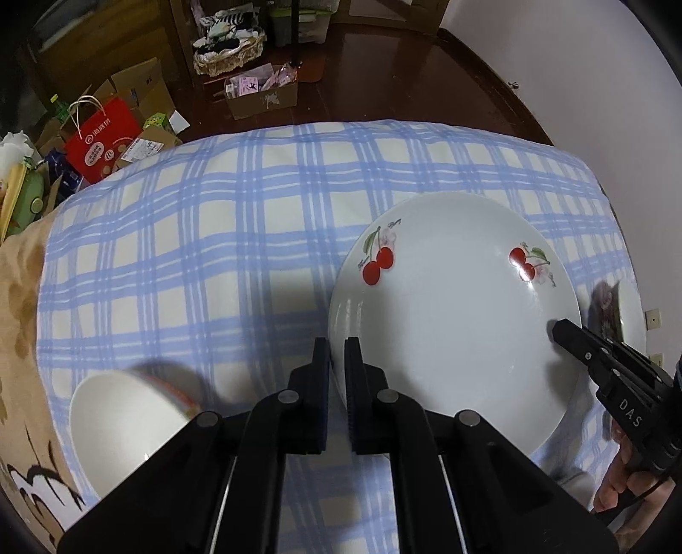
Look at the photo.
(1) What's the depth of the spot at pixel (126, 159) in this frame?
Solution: 46.2cm.
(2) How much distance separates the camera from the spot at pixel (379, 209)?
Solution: 19.4cm.
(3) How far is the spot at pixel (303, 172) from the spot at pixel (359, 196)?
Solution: 4.8cm.
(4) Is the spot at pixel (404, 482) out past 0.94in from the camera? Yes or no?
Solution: Yes.
